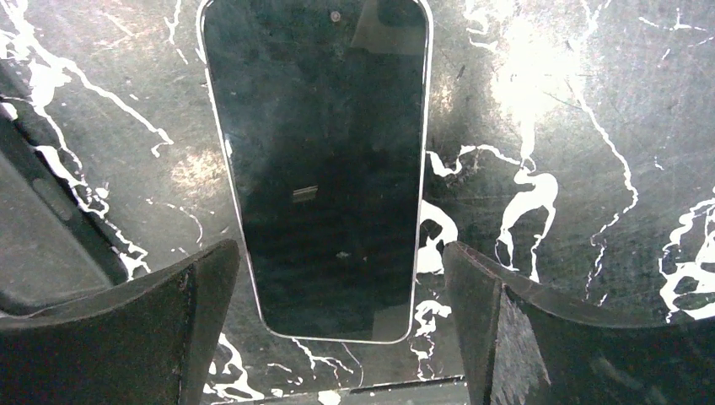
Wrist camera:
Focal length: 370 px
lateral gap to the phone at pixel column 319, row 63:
Left: 0.5 centimeters
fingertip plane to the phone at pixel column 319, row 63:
3.2 centimeters
